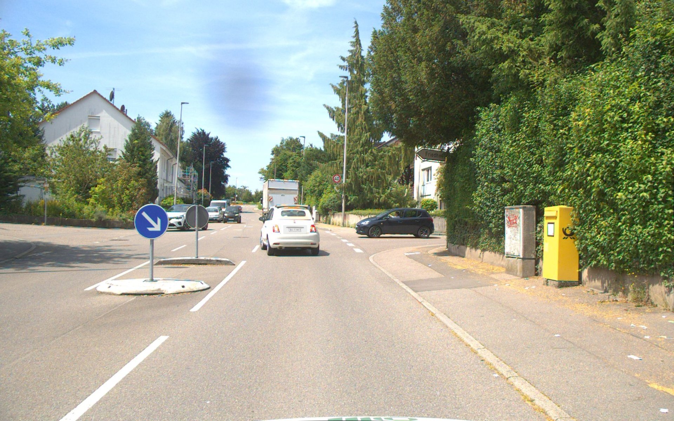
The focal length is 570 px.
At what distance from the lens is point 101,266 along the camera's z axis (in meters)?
14.0

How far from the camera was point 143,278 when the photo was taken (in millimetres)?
11879

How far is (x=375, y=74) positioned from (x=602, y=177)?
8393 mm

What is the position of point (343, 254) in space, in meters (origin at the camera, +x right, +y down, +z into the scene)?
(0.03, 1.46, 18.17)

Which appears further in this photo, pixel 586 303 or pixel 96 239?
pixel 96 239

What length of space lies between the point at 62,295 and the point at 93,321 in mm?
2473

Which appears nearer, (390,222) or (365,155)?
(390,222)

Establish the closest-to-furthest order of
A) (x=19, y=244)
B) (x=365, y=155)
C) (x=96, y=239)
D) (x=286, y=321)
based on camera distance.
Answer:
(x=286, y=321)
(x=19, y=244)
(x=96, y=239)
(x=365, y=155)

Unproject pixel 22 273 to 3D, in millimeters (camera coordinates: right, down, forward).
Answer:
(-7152, 1409, 12687)

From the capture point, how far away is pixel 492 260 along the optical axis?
13326 millimetres

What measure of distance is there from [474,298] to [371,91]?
8581 millimetres

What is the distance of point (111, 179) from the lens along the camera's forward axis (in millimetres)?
36659

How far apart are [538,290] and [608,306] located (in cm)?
160

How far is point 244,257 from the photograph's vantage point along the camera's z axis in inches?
658

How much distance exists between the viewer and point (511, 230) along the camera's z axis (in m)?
11.5

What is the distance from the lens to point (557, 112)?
385 inches

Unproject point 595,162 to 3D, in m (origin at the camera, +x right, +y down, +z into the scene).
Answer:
(3.89, -0.66, 8.70)

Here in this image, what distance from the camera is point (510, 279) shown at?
35.7 feet

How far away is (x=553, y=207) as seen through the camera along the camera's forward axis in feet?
32.1

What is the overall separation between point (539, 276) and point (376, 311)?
418cm

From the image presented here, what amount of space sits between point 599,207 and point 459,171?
259 inches

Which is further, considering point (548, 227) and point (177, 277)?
point (177, 277)

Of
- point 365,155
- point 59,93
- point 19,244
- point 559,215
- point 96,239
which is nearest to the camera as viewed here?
point 559,215
